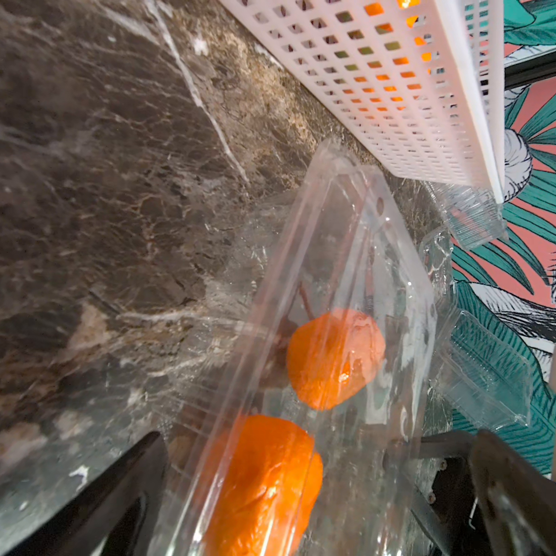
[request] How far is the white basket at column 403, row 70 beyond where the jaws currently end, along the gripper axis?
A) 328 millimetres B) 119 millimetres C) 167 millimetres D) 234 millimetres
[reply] B) 119 millimetres
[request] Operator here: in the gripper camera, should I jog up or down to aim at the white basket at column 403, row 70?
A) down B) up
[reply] B) up
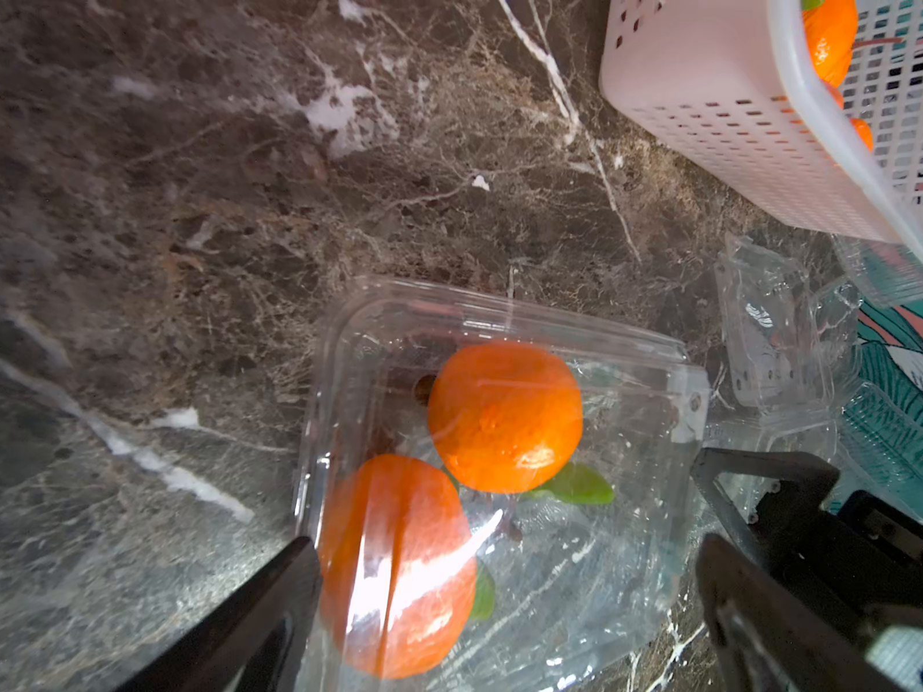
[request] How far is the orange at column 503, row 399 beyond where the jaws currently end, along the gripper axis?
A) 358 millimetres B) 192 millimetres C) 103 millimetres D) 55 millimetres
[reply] D) 55 millimetres
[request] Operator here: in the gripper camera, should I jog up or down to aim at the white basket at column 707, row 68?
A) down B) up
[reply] B) up
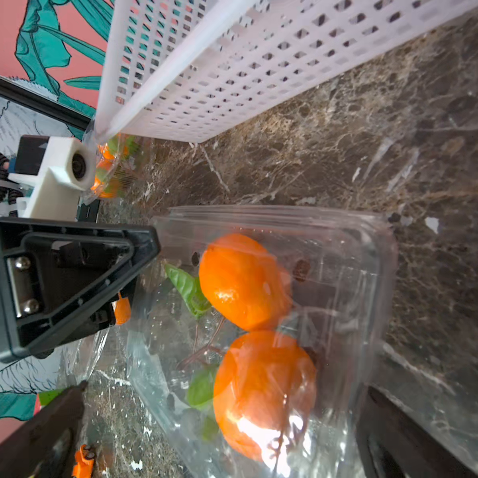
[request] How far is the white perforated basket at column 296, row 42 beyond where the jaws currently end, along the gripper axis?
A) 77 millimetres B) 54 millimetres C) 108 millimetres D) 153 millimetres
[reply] C) 108 millimetres
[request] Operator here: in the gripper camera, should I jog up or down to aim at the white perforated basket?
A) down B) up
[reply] B) up
